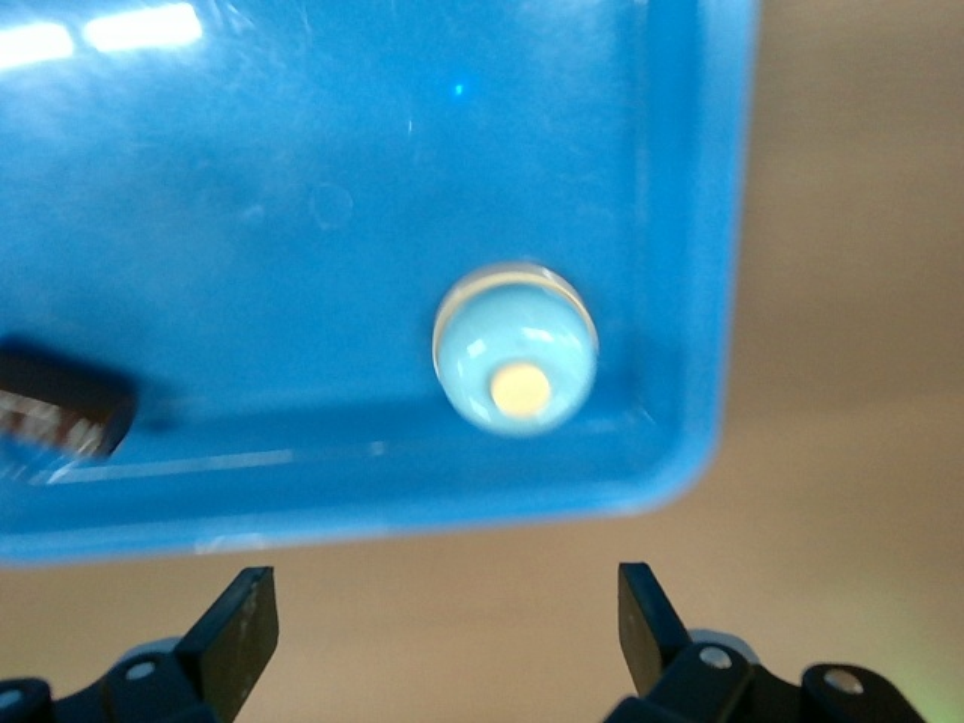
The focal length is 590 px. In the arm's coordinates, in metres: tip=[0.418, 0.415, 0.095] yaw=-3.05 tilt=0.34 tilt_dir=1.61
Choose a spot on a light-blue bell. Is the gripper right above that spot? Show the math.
Light-blue bell: pixel (514, 347)
Spot straight below the gripper: (462, 401)
Gap right in the image ≈ 0.020 m
Gap up in the image ≈ 0.043 m
Image right, in the arm's axes = (cos(yaw), sin(yaw)) = (cos(-3.05), sin(-3.05)) = (-0.996, -0.091)
Image up, in the arm's axes = (-sin(yaw), cos(yaw)) = (0.091, -0.996)
Move = gap right × image right + gap up × image up = 0.020 × (-0.996, -0.091) + 0.043 × (0.091, -0.996) = (-0.016, -0.045) m
Target = tip + move = (0.418, 0.415) + (-0.016, -0.045) = (0.402, 0.370) m
Length of the move = √((-0.016)² + (-0.045)²) = 0.048 m
Lined up (within 0.02 m)? 0.048 ≥ 0.02, so no
